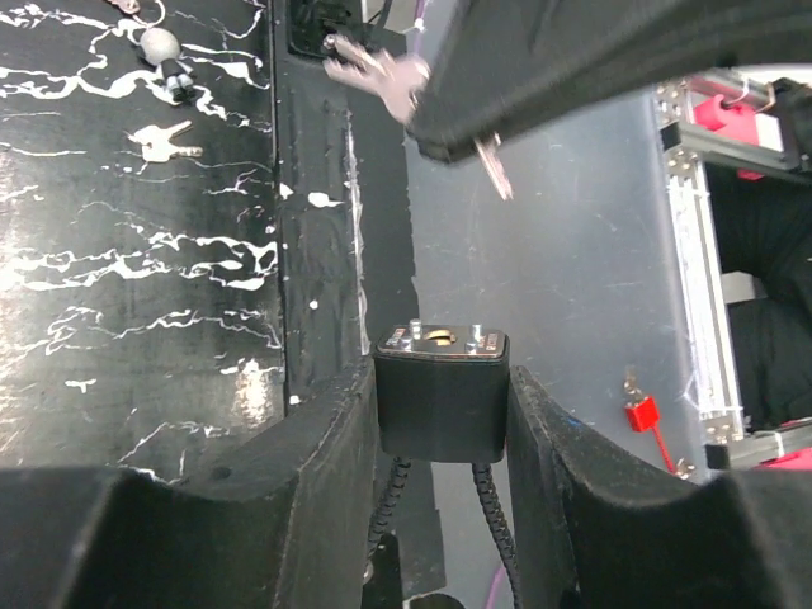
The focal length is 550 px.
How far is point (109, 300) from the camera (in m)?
0.372
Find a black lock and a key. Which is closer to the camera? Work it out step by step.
Black lock: pixel (438, 362), depth ≈ 12.9 cm
Key: pixel (151, 136), depth ≈ 40.1 cm
Comparison: 12.9 < 40.1
Closer to the camera: black lock
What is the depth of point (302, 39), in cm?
47.9
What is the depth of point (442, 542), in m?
0.469
